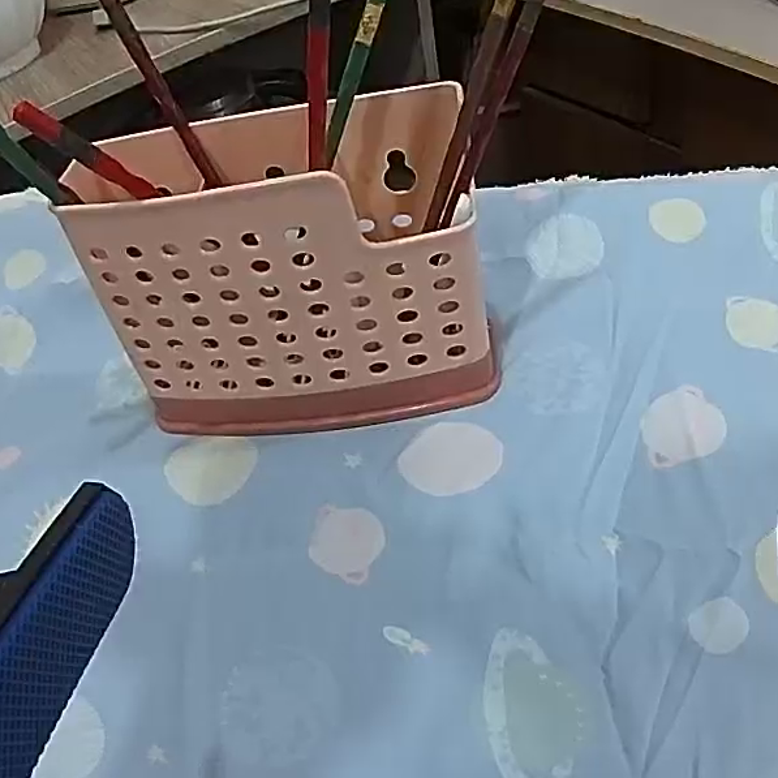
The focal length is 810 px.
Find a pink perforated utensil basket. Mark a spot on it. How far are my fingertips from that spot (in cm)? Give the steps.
Where the fingertips would meet: at (465, 491), depth ≈ 12.9 cm
Pink perforated utensil basket: at (283, 300), depth ≈ 34.9 cm
Forward = object depth − fingertip depth = 34.9 − 12.9 = 22.0 cm
Right of the fingertips ≈ -7.8 cm
Down from the fingertips ≈ -2.3 cm
Total distance = √(forward² + right² + down²) = √(22.0² + (-7.8)² + (-2.3)²) = 23.5 cm
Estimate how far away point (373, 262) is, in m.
0.34
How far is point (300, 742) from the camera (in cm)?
26.9
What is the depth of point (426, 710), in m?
0.28
